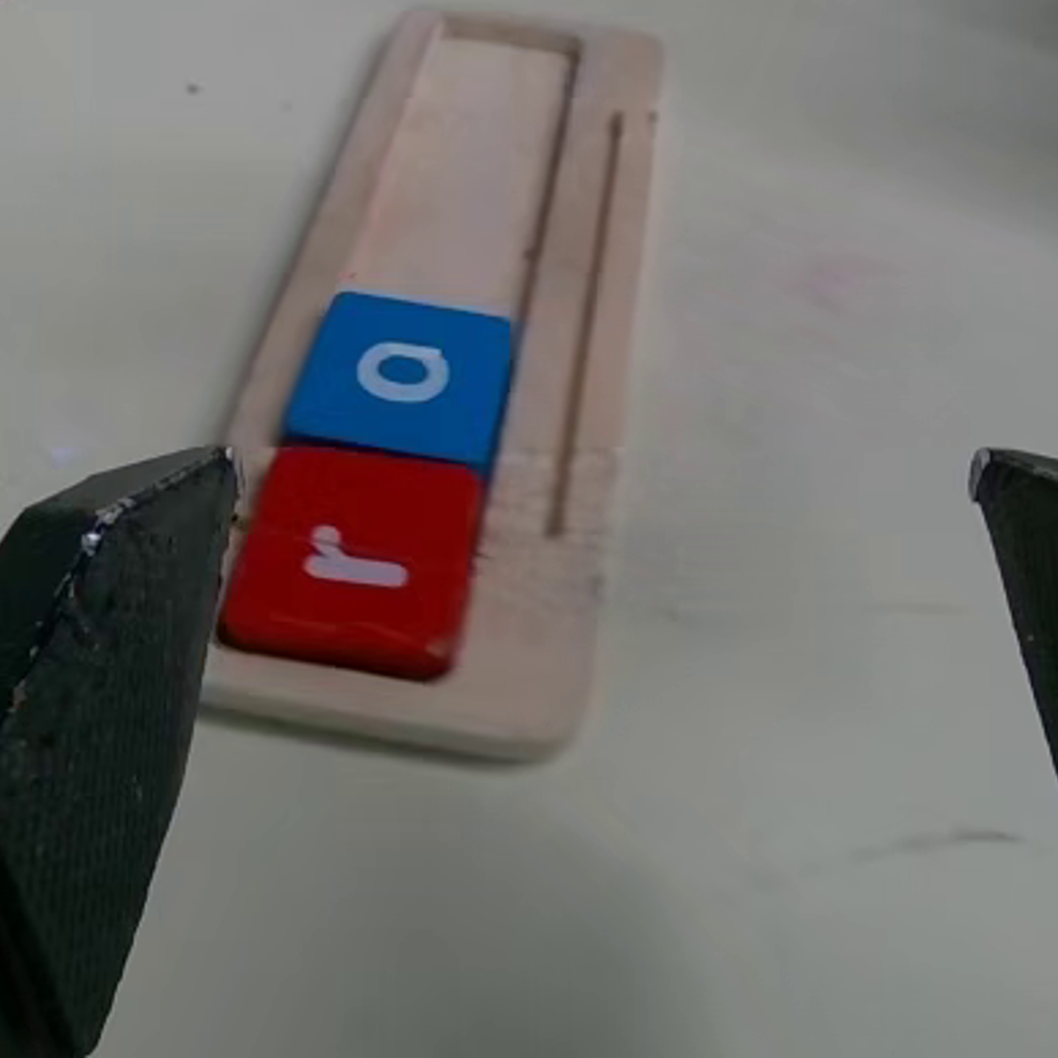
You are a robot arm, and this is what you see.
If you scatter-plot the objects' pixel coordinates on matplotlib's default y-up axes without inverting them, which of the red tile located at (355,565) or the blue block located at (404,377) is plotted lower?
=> the blue block
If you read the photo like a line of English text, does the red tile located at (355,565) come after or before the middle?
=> before
